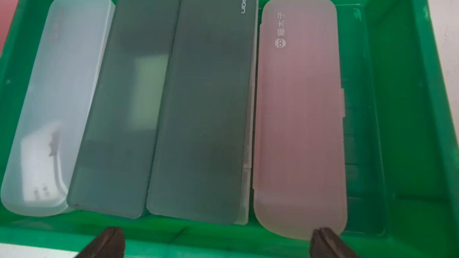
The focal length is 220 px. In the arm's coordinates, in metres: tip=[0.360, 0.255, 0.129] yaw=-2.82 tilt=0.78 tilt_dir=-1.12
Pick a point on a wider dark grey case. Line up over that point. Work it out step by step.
Wider dark grey case: at (203, 102)
Going straight down, the gripper lands at: (237, 220)
Gap right in the picture ≈ -0.029 m
Gap up in the picture ≈ 0.087 m
Picture right, in the arm's axes = (cos(yaw), sin(yaw)) = (cos(-2.82), sin(-2.82)) = (-0.949, -0.316)
Picture up, in the arm's axes = (-sin(yaw), cos(yaw)) = (0.316, -0.949)
Move = gap right × picture right + gap up × picture up = -0.029 × (-0.949, -0.316) + 0.087 × (0.316, -0.949) = (0.055, -0.073) m
Goal = tip + move = (0.360, 0.255) + (0.055, -0.073) = (0.415, 0.182) m
Distance to move = √(0.055² + (-0.073)²) = 0.091 m
Lined up to begin with (within 0.02 m)? 0.091 ≥ 0.02, so no
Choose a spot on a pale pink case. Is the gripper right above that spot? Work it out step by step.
Pale pink case: at (299, 109)
Going straight down, the gripper lands at: (237, 220)
Gap right in the picture ≈ 0.057 m
Gap up in the picture ≈ 0.086 m
Picture right, in the arm's axes = (cos(yaw), sin(yaw)) = (cos(-2.82), sin(-2.82)) = (-0.949, -0.316)
Picture up, in the arm's axes = (-sin(yaw), cos(yaw)) = (0.316, -0.949)
Move = gap right × picture right + gap up × picture up = 0.057 × (-0.949, -0.316) + 0.086 × (0.316, -0.949) = (-0.027, -0.100) m
Goal = tip + move = (0.360, 0.255) + (-0.027, -0.100) = (0.333, 0.155) m
Distance to move = √((-0.027)² + (-0.100)²) = 0.104 m
Lined up (within 0.02 m)? 0.104 ≥ 0.02, so no
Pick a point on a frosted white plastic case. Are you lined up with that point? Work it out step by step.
Frosted white plastic case: at (59, 95)
Going straight down, the gripper lands at: (237, 220)
Gap right in the picture ≈ -0.177 m
Gap up in the picture ≈ 0.101 m
Picture right, in the arm's axes = (cos(yaw), sin(yaw)) = (cos(-2.82), sin(-2.82)) = (-0.949, -0.316)
Picture up, in the arm's axes = (-sin(yaw), cos(yaw)) = (0.316, -0.949)
Move = gap right × picture right + gap up × picture up = -0.177 × (-0.949, -0.316) + 0.101 × (0.316, -0.949) = (0.200, -0.040) m
Goal = tip + move = (0.360, 0.255) + (0.200, -0.040) = (0.560, 0.215) m
Distance to move = √(0.200² + (-0.040)²) = 0.204 m
Lined up (within 0.02 m)? 0.204 ≥ 0.02, so no
